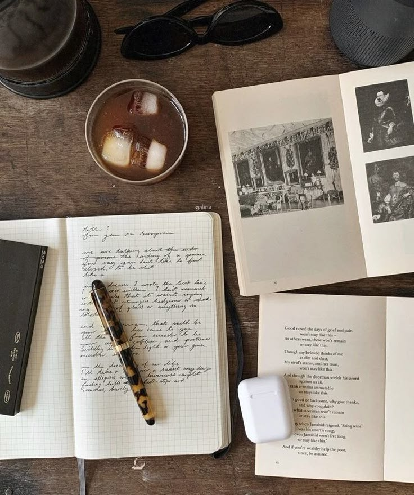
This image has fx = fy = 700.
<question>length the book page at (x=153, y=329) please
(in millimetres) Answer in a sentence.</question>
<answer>I'd guess 204 mm.</answer>
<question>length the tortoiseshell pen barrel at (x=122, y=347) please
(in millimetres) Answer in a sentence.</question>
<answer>I'd guess 130 mm.</answer>
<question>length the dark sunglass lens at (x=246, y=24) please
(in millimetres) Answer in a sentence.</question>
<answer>I'd guess 58 mm.</answer>
